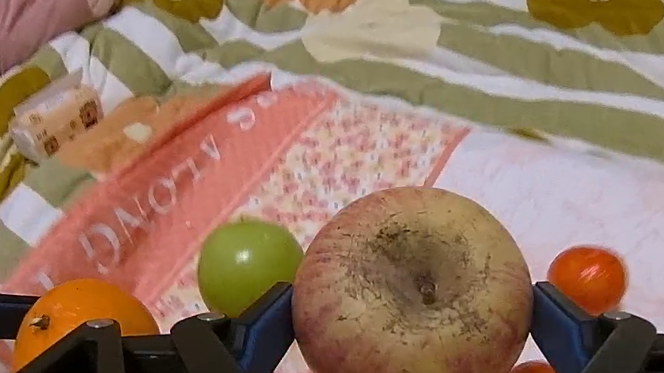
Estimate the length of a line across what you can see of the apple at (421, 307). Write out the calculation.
Actual size ≈ 6.0 cm
Edge pixels: (292, 305), (532, 309)
Size in pixels = √((532 − 292)² + (309 − 305)²) = 240 px
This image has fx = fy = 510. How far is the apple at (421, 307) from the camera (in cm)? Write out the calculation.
Depth = focal length × actual size / size in pixels = 510 × 6.0 / 240 = 12.8 cm
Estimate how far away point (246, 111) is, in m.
0.369
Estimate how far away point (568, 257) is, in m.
0.227
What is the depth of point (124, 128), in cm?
70.5
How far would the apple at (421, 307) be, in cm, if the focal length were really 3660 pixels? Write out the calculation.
Depth = focal length × actual size / size in pixels = 3660 × 6.0 / 240 = 91.5 cm
